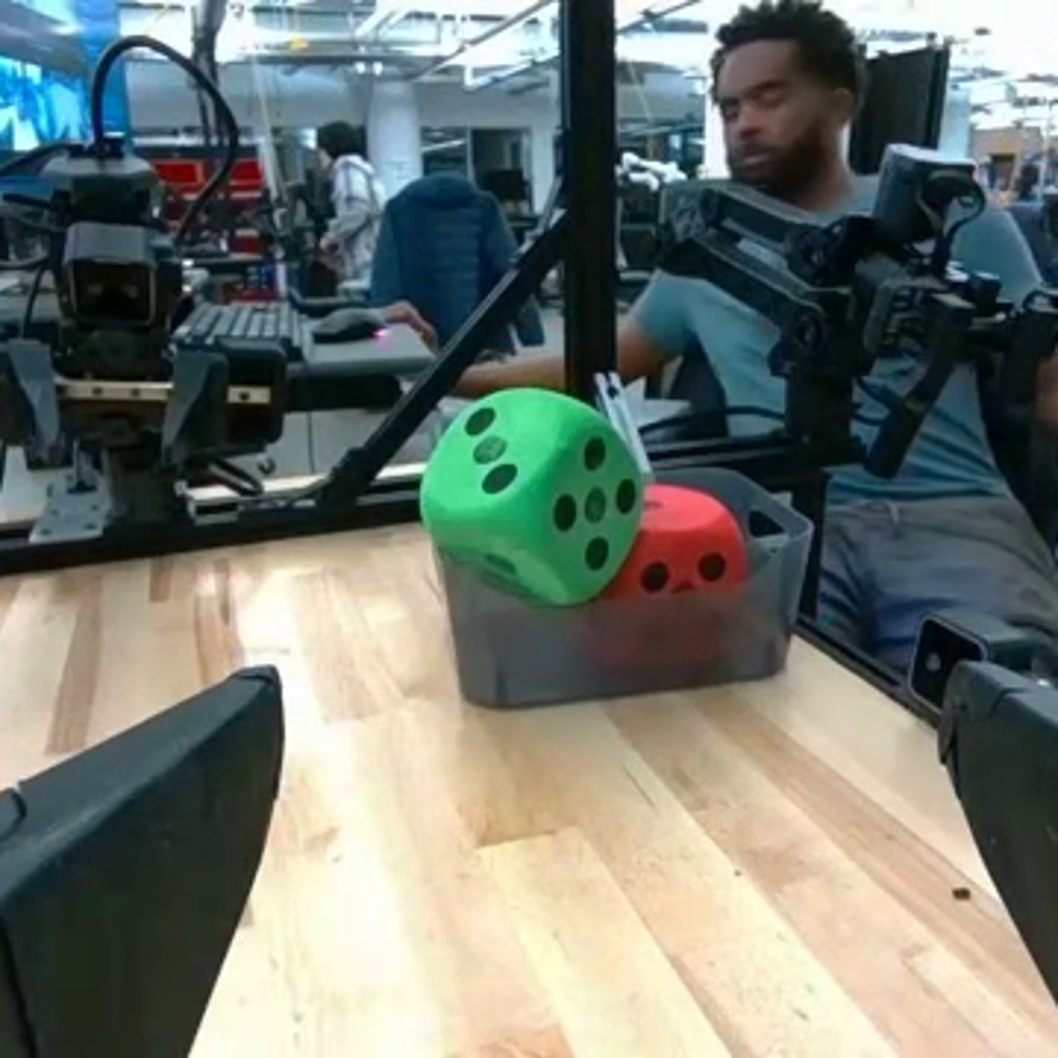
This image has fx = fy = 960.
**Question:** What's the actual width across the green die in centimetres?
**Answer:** 10.6 cm

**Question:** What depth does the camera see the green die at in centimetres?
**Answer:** 42.0 cm

